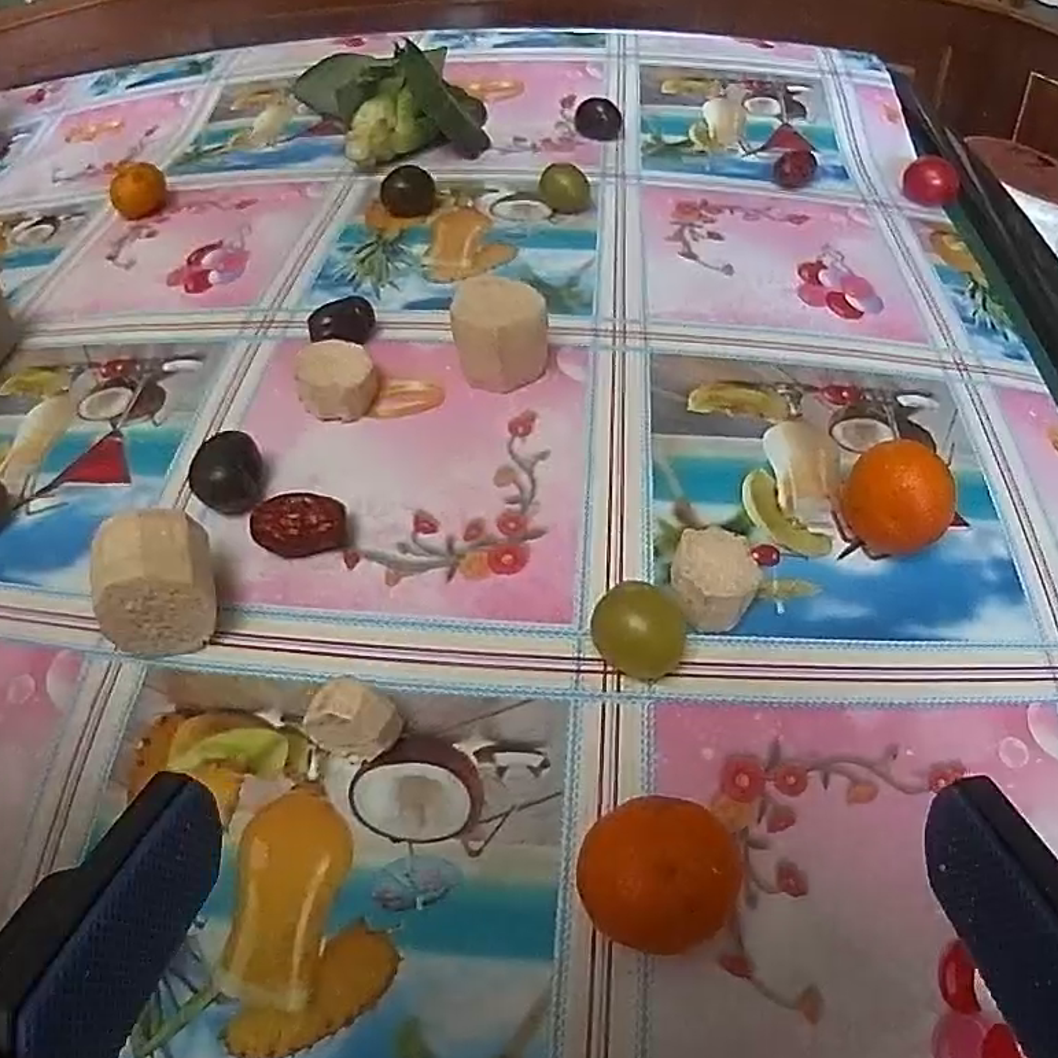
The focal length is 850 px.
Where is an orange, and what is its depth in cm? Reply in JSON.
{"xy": [659, 872], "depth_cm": 16.2}
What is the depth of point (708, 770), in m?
0.207
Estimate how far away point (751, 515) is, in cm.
26.4
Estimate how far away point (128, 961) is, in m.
0.076
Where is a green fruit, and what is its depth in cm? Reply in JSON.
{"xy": [636, 630], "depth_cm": 21.4}
